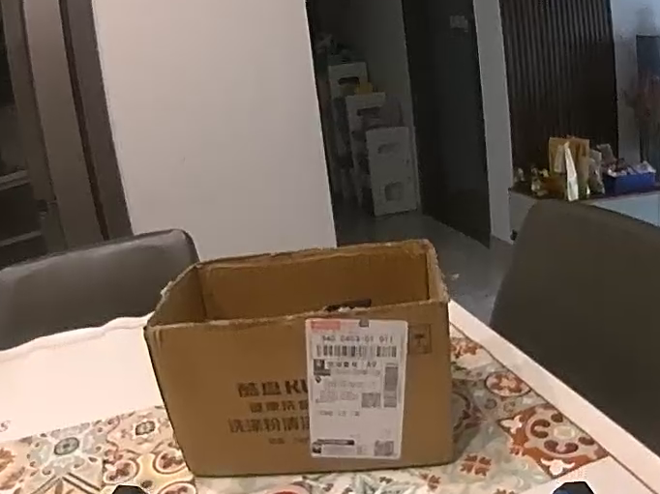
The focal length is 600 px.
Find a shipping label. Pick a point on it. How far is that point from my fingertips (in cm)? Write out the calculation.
Where the fingertips would meet: pixel (354, 493), depth ≈ 12.9 cm
Shipping label: pixel (356, 389), depth ≈ 44.7 cm
Forward = object depth − fingertip depth = 44.7 − 12.9 = 31.8 cm
Right of the fingertips ≈ 0.4 cm
Down from the fingertips ≈ 0.8 cm
Distance = √(forward² + right² + down²) = √(31.8² + 0.4² + 0.8²) = 31.8 cm
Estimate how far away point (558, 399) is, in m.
0.538
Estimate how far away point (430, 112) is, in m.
3.473
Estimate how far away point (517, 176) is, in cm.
269.8
